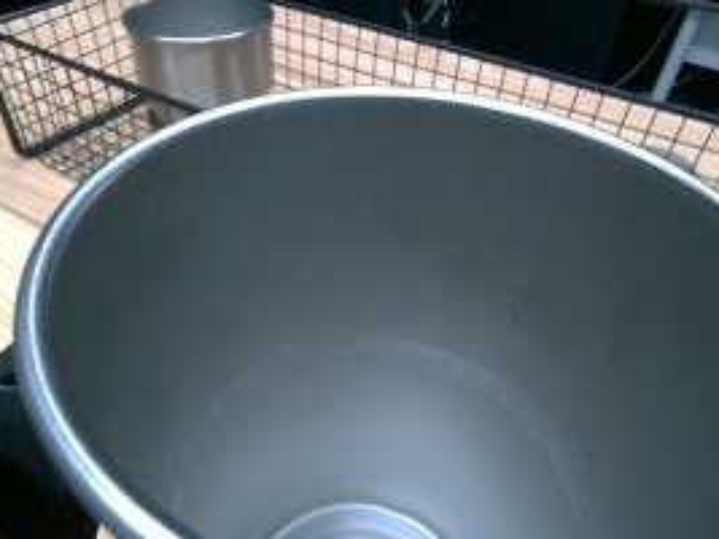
The range from the camera to the cup at (448,362) is 5 in.
The distance of the cup at (448,362) from the surface at (157,192) is about 3 in.
Depth-wise, of the surface at (599,192) and the surface at (1,181), the nearer is the surface at (599,192).
The surface at (157,192) appears at a camera distance of 3 in.
